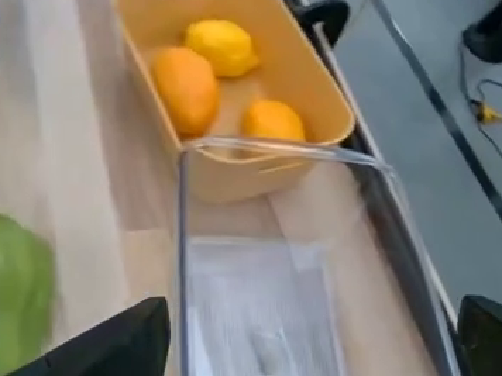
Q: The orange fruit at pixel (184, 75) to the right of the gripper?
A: no
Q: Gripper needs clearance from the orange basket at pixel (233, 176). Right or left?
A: right
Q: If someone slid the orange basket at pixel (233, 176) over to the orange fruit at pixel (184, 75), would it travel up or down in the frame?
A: up
